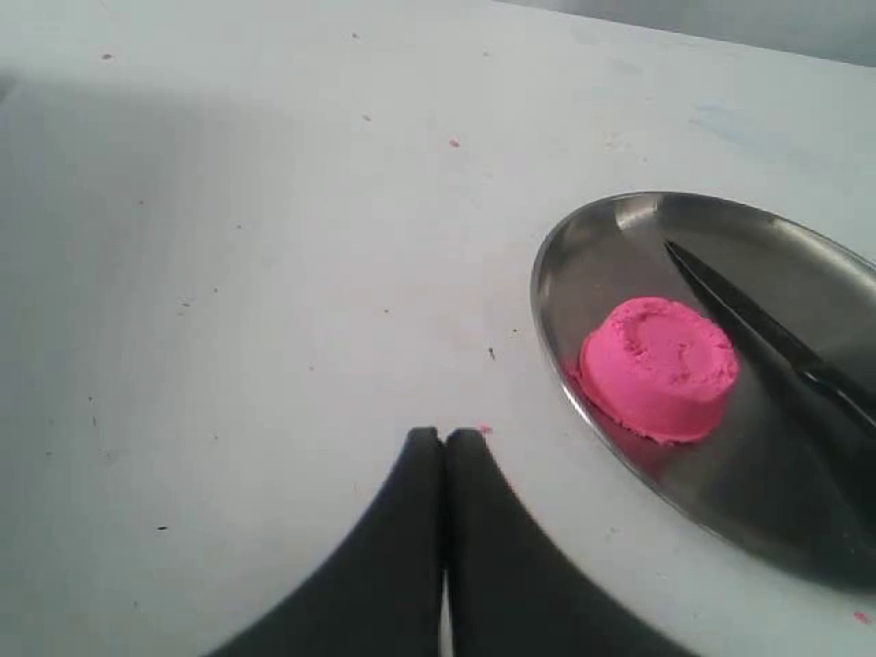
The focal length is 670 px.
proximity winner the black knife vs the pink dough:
pink dough
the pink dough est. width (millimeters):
70
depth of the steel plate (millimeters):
397
